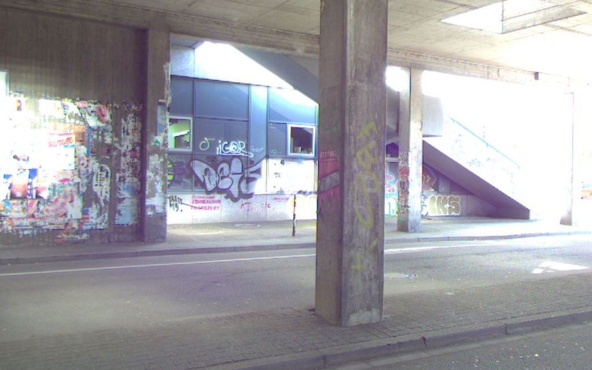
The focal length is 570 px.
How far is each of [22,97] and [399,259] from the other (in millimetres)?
7892

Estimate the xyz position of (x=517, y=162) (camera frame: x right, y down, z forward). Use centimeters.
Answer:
(814, -78, 2027)

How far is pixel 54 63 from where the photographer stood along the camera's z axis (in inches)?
467

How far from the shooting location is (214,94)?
17.0 meters

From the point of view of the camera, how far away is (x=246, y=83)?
17.4m

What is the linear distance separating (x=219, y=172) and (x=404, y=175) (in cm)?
546

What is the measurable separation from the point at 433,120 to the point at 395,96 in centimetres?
159

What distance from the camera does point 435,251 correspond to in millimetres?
11411

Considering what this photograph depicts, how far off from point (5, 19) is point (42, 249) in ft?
14.2

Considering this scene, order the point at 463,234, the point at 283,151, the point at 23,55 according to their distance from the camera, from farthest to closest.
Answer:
the point at 283,151, the point at 463,234, the point at 23,55

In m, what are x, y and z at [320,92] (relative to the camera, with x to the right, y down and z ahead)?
(0.25, -0.85, 5.39)

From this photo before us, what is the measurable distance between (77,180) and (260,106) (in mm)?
6860

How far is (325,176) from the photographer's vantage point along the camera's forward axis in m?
5.35

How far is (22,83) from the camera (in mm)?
11625

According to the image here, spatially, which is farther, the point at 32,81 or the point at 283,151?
the point at 283,151

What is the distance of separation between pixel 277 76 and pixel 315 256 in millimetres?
11344

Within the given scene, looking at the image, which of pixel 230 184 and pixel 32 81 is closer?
pixel 32 81

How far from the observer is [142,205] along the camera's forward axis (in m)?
12.5

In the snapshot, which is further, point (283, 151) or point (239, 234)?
point (283, 151)

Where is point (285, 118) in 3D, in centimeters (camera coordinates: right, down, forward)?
(-30, -199, 1793)

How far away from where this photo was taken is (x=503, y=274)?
8.37 metres

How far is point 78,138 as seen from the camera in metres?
12.1

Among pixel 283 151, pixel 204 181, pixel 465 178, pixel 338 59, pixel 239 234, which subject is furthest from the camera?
pixel 465 178
